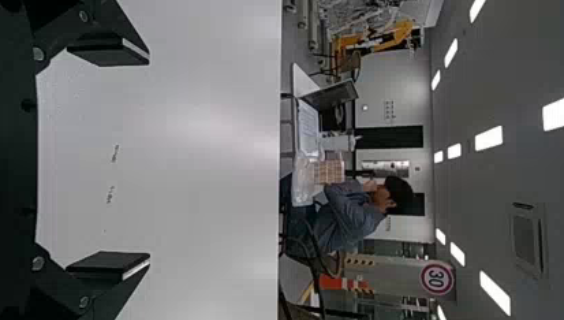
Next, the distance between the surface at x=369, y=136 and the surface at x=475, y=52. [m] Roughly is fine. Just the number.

3.3

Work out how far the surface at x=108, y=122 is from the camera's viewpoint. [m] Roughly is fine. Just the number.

0.3

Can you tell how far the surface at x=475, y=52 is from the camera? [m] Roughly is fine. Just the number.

5.2

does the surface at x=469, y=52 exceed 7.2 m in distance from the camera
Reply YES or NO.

NO

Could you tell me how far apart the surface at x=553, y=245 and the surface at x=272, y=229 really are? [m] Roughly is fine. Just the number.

3.7

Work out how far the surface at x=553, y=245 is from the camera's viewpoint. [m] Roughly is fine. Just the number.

3.0

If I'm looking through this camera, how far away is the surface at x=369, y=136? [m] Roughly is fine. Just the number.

8.0

